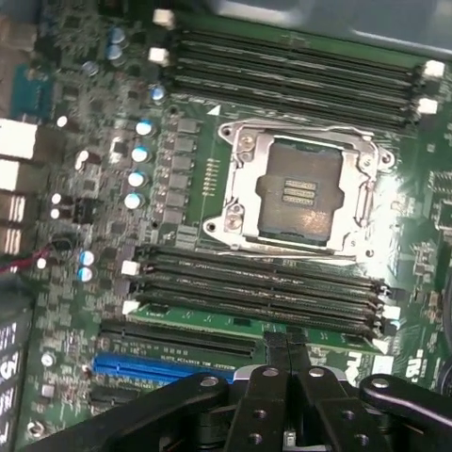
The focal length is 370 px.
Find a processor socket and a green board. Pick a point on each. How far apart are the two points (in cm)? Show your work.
Processor socket: at (299, 190), depth ≈ 21.5 cm
Green board: at (447, 197), depth ≈ 22.0 cm
Offset in the image plane ≈ 8.9 cm
Depth offset = 22.0 − 21.5 = 0.5 cm
Straight-line distance = √(offset in the image plane² + depth offset²) = √(8.9² + 0.5²) = 8.9 cm
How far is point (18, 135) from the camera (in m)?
0.182
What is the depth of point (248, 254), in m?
0.215
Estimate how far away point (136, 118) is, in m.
0.213
